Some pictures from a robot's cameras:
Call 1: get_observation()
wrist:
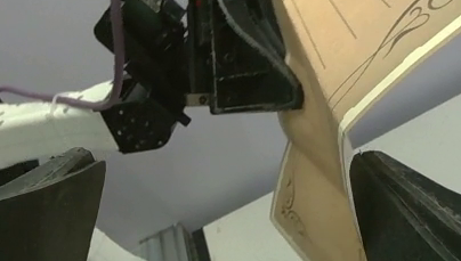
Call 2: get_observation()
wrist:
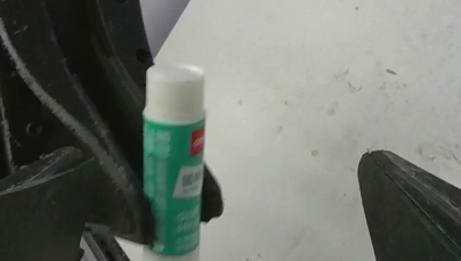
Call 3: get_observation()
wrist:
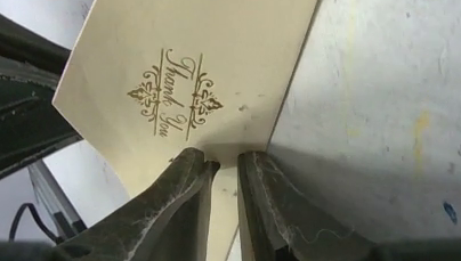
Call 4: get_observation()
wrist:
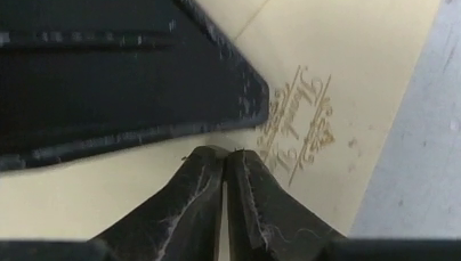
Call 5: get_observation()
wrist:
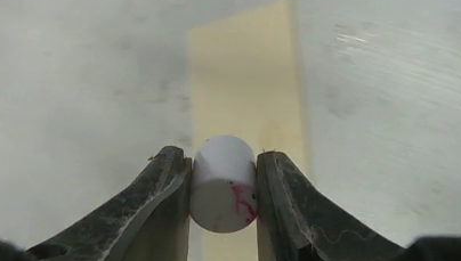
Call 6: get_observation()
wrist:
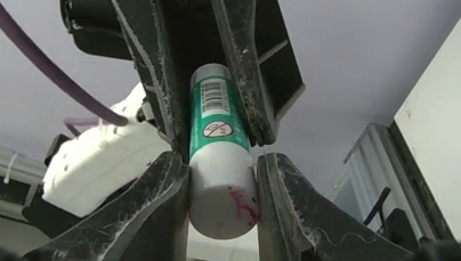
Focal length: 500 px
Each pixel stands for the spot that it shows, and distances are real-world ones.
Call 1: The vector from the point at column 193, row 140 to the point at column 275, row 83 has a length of 64.6cm.
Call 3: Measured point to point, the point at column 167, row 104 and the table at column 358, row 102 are 6.3cm apart.
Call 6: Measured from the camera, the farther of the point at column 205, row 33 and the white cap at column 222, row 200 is the point at column 205, row 33.
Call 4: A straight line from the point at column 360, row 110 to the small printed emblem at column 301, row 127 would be 1.9cm long.
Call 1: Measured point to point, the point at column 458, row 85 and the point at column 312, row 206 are 83.9cm apart.
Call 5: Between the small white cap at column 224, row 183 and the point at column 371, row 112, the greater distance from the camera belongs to the point at column 371, row 112.
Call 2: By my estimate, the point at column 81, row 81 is 20.5cm from the camera.
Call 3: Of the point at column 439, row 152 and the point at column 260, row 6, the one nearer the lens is the point at column 439, row 152.
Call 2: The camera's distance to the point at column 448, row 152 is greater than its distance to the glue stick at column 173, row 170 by 25.9cm.
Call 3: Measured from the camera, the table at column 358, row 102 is 10.7cm away.
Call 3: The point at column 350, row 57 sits 10.5cm from the camera.
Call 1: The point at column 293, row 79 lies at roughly 28.6cm from the camera.
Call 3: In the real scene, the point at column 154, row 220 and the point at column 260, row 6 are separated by 5.9cm, point to point.
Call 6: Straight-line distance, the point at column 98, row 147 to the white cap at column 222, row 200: 31.7cm.
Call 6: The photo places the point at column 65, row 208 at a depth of 48.8cm.
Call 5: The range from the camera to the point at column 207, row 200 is 13.3cm.
